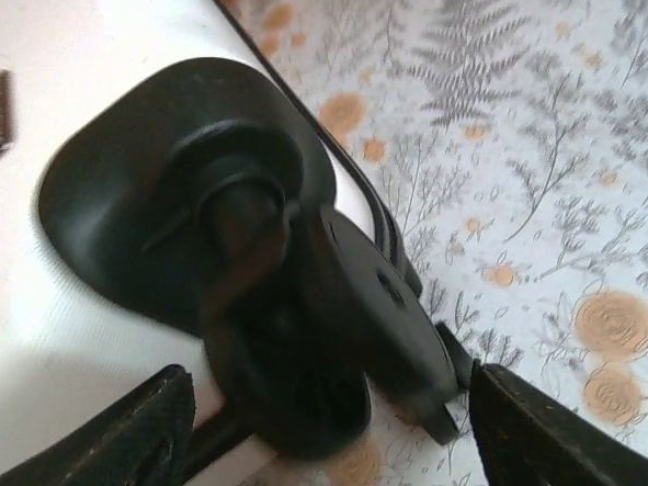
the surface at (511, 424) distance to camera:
7.4 centimeters
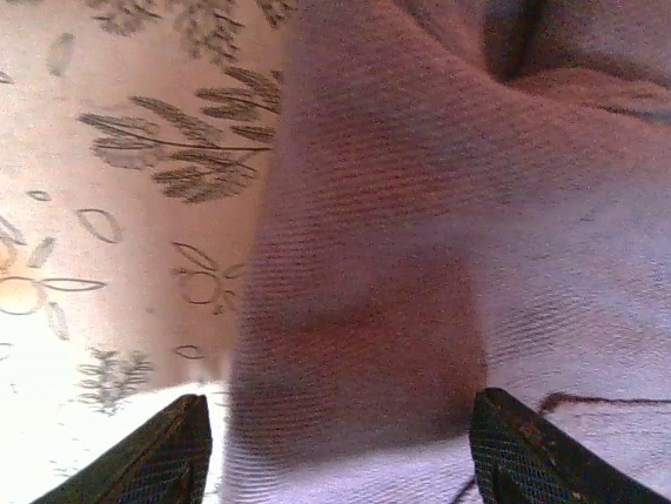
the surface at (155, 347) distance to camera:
10.2 centimeters
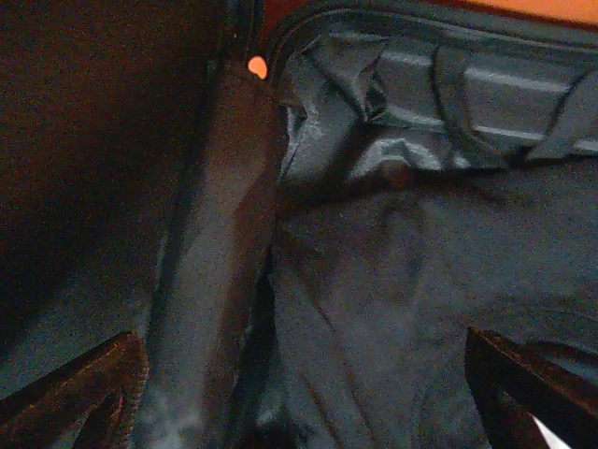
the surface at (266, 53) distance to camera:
20.1 centimeters
